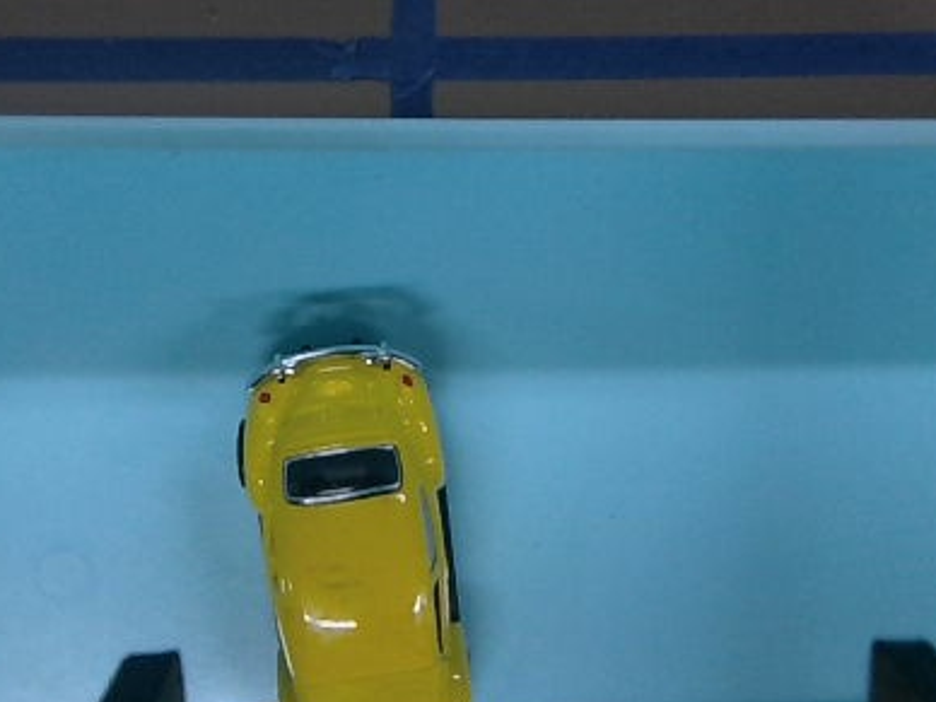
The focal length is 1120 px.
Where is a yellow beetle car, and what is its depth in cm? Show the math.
Location: (338, 435)
Opposite edges: (268, 567), (450, 544)
Size in the image = sqrt((450 - 268)**2 + (567 - 544)**2) = 183 px
True size ~ 3.9 cm
Distance = focal length * true size / size in the image = 1120 * 3.9 / 183 = 23.9 cm
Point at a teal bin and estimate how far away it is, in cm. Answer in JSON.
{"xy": [794, 394], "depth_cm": 27.7}
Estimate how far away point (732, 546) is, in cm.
28.5
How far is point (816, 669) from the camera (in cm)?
29.4
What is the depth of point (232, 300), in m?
0.26
